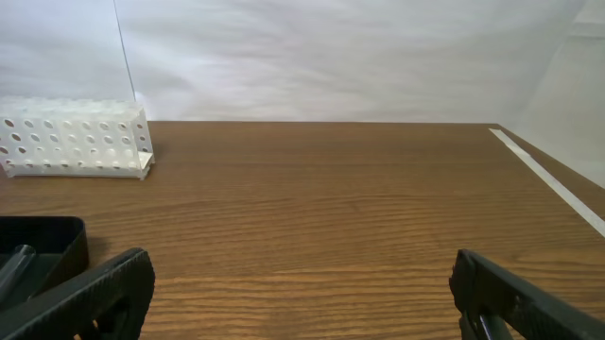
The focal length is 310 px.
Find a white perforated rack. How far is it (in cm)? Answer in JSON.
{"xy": [68, 137], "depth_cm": 40.6}
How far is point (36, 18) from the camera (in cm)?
48.4
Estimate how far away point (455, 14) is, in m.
0.56
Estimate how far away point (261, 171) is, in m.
0.47
